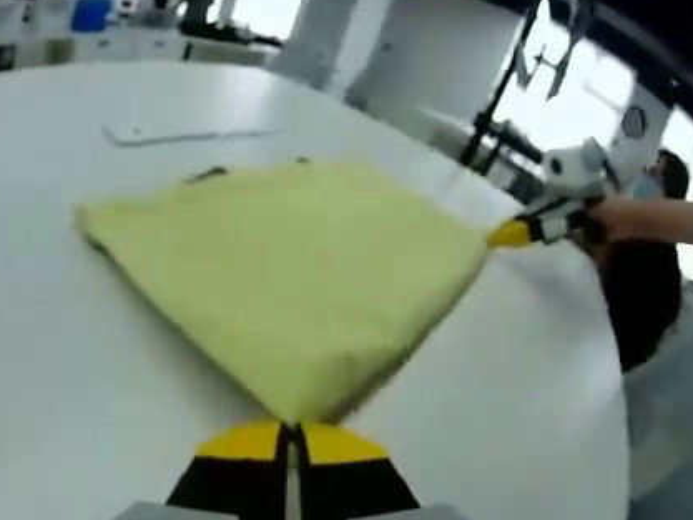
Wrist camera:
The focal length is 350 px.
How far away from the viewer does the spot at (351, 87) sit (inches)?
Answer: Roughly 164.7 in from the viewpoint.
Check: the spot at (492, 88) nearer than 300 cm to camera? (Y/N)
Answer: N
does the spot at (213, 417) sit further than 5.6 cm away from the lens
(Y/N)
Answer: Y
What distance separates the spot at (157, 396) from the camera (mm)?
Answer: Close to 128 mm.
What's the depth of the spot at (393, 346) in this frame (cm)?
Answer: I'd say 19.9 cm.
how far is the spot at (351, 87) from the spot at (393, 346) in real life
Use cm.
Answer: Just about 458.4 cm.
